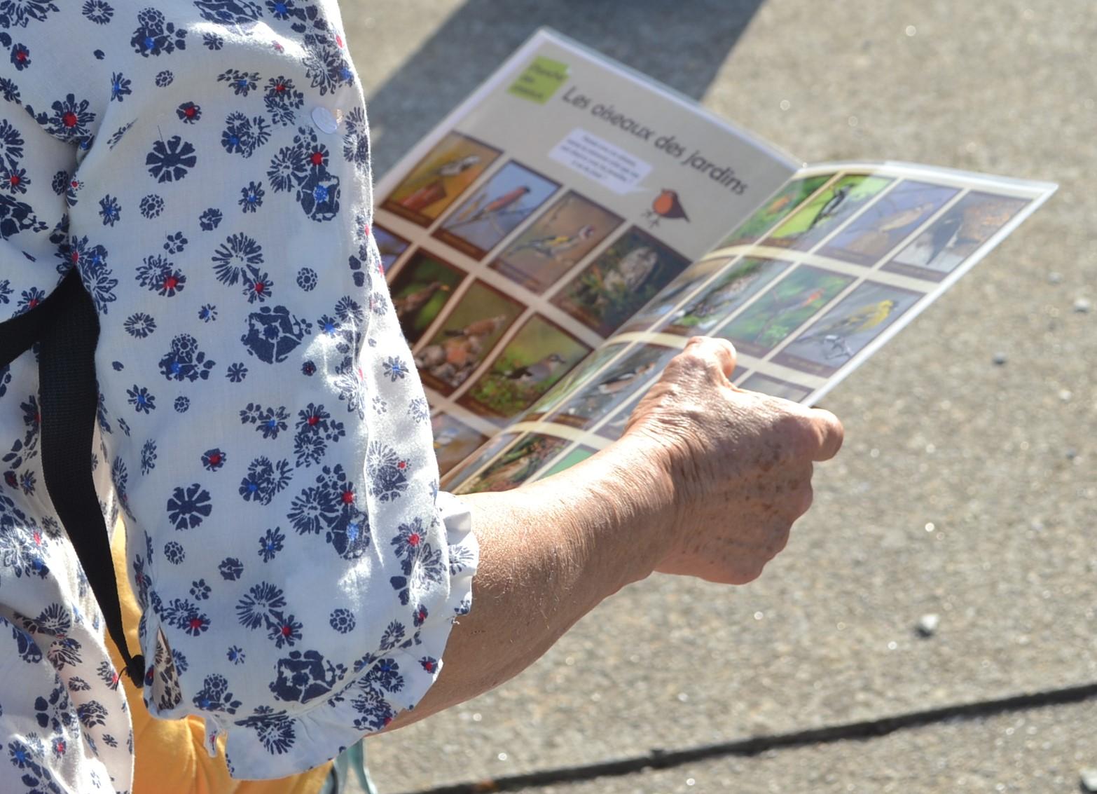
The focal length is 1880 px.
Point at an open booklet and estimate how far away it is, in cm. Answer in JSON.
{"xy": [642, 255], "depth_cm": 78.2}
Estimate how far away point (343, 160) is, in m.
0.541
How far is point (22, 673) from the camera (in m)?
0.538
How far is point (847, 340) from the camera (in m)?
0.696
